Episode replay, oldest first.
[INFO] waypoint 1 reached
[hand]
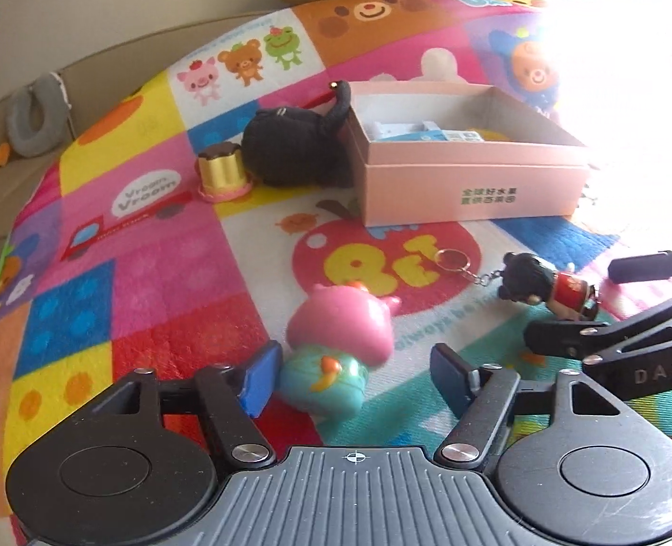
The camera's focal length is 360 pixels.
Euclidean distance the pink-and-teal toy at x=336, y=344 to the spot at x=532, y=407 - 8 centimetres
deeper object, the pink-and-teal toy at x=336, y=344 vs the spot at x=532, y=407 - the pink-and-teal toy at x=336, y=344
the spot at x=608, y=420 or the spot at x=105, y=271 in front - the spot at x=608, y=420
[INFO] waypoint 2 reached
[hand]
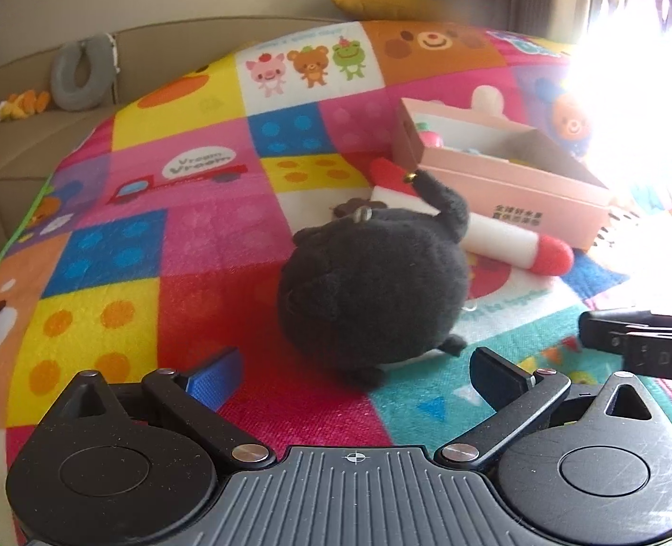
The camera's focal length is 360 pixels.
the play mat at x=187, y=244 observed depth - 24 centimetres
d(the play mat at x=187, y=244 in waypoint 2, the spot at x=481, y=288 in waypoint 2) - 21 centimetres
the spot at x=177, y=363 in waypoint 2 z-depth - 16 centimetres
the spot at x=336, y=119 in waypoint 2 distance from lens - 45 centimetres
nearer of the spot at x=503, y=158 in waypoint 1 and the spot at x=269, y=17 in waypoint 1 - the spot at x=503, y=158 in waypoint 1
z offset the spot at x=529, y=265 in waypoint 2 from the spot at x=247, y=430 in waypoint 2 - 10 centimetres
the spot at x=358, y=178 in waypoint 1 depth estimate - 27 centimetres
